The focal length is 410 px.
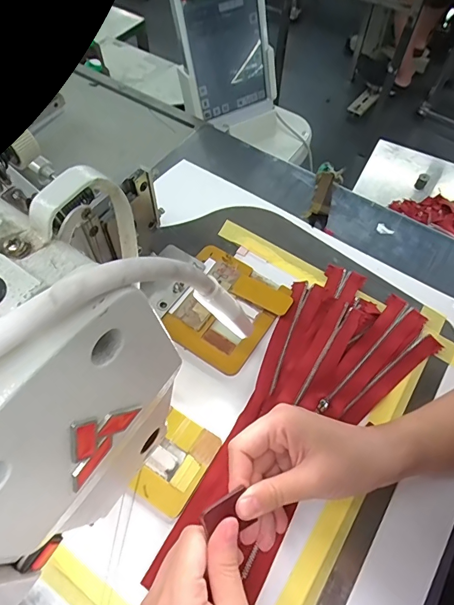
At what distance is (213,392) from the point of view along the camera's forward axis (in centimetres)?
37.6

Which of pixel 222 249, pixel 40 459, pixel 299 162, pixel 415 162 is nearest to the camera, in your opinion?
pixel 40 459

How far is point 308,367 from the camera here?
38.0 centimetres

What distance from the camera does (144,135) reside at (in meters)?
0.566

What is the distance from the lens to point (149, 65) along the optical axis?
876 mm

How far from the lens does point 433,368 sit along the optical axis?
389mm

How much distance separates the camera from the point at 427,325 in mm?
410

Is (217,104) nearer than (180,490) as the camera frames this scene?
No

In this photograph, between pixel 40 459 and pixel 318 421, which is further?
pixel 318 421

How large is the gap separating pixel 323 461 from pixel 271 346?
0.465 feet

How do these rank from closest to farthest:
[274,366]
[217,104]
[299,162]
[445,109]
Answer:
[274,366] → [217,104] → [299,162] → [445,109]

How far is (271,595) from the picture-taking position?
30.0 cm

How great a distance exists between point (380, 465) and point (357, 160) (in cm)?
216.6

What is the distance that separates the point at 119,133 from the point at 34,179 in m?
0.223

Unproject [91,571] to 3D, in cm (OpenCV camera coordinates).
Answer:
(-10.1, 19.9, 30.4)

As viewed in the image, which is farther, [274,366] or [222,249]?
[222,249]

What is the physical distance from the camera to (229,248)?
45.7 cm

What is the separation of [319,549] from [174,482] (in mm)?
123

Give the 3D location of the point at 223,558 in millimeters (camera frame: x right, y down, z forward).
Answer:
(-2, 153, 245)

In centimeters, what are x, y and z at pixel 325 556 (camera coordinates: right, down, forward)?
(7.5, 19.4, 31.5)

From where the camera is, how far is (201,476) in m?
0.334

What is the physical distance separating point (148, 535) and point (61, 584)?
0.223 ft

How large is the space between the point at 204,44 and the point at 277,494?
0.630m
